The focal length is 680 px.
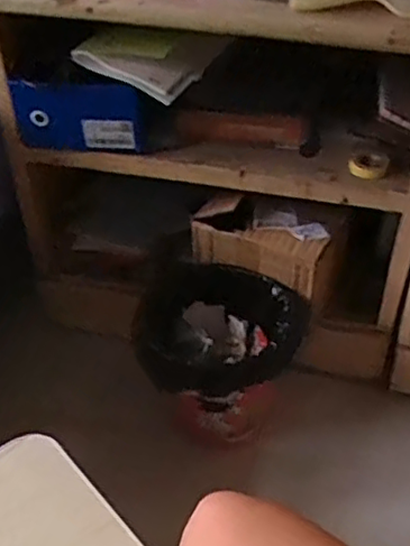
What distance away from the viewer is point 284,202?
1.13 meters

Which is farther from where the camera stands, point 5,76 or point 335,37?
point 5,76

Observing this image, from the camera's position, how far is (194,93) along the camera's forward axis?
1084 mm

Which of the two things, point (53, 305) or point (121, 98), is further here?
point (53, 305)

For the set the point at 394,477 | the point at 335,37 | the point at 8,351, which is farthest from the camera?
the point at 8,351

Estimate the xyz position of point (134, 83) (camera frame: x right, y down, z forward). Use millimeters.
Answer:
(-106, -286, 1053)

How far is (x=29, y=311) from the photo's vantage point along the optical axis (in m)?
1.31

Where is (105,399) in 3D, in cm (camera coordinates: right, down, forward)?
(-19.8, 25.2, 136.1)

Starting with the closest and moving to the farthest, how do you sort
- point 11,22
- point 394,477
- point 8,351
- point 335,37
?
point 335,37
point 11,22
point 394,477
point 8,351

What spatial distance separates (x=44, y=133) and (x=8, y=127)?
8.8 cm

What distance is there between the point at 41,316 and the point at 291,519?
0.87 metres

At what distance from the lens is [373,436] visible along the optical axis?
1180 mm

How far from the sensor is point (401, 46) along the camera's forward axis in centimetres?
88.9

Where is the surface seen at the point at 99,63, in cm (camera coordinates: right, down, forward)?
(-15.8, -31.4, 105.0)

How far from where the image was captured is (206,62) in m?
1.03

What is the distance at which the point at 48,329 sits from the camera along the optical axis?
52.73 inches

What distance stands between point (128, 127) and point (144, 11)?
7.69 inches

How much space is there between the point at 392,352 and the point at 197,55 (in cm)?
62.5

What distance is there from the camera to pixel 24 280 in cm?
130.1

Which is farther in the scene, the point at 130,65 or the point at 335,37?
the point at 130,65

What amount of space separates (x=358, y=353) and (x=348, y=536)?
327 mm

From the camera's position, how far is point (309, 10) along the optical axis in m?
0.91

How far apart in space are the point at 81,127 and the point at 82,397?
539mm
